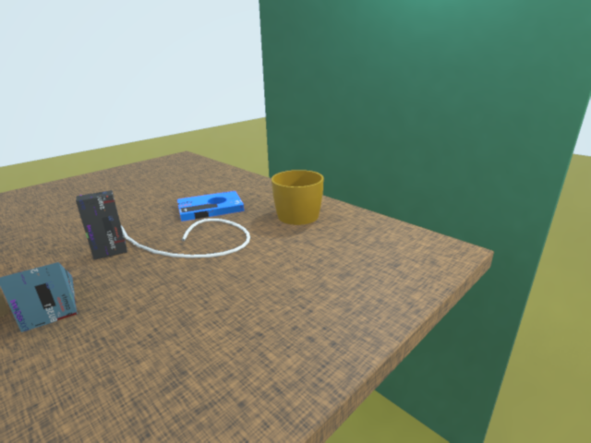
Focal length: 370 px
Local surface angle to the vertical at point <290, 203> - 5°
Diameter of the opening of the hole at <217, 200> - 0.036 m
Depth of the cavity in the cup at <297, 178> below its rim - 0.066 m
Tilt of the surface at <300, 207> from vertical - 7°
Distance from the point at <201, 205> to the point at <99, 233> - 0.190 m
